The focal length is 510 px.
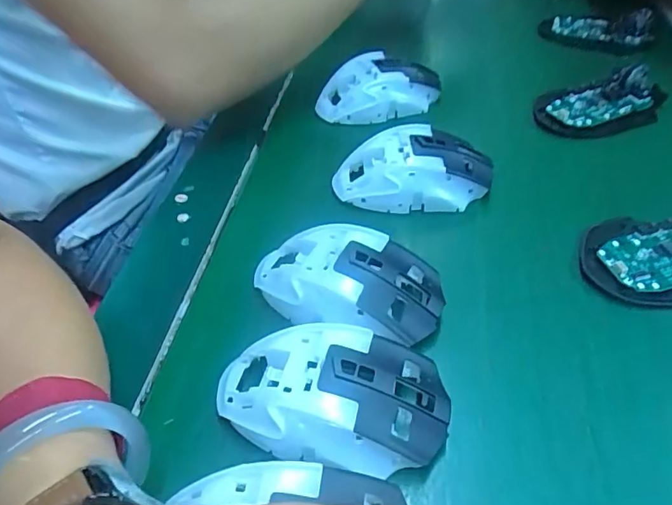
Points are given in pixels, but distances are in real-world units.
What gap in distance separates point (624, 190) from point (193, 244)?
0.433 metres

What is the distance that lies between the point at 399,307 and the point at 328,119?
230mm

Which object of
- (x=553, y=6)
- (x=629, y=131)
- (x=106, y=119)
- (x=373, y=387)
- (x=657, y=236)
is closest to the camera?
(x=373, y=387)

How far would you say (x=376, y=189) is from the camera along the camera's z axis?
0.364 meters

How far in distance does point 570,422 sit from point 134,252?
497 mm

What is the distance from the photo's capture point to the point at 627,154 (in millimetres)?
413

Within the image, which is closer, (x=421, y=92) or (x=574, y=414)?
(x=574, y=414)

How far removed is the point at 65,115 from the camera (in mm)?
532

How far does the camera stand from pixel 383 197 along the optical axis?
36.5 cm

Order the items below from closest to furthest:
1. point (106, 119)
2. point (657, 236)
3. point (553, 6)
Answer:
1. point (657, 236)
2. point (106, 119)
3. point (553, 6)

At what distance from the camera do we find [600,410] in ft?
0.876

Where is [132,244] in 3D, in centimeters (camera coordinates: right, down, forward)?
(-23.5, -0.9, 59.1)

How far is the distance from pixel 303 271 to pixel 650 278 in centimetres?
21.0

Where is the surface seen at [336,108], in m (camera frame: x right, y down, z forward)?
(0.001, -0.126, 0.451)

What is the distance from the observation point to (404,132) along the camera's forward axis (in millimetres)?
381

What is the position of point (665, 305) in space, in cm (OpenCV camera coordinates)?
(19.6, 3.1, 30.4)

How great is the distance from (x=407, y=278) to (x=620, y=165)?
0.229 meters

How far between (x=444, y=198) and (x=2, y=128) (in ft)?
1.453

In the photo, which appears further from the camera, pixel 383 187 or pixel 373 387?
pixel 383 187

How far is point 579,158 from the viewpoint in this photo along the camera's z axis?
40.7cm

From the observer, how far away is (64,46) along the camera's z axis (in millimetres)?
492

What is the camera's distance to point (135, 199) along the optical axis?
621 millimetres
